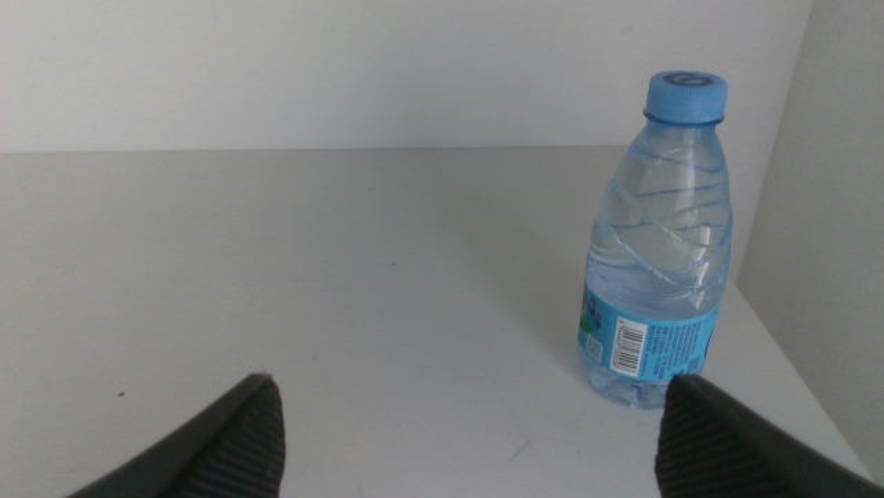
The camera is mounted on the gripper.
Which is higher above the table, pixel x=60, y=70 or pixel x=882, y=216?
pixel x=60, y=70
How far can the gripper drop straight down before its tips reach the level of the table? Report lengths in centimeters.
~14.8 centimetres
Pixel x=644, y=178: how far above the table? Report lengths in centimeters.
~12.6 centimetres
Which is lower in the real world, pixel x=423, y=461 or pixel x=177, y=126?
pixel x=423, y=461
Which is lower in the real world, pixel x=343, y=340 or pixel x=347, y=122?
pixel x=343, y=340
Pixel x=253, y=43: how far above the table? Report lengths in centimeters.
~11.4 centimetres
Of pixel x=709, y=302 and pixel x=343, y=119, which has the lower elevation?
pixel x=343, y=119
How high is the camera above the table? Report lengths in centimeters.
~23.6 centimetres
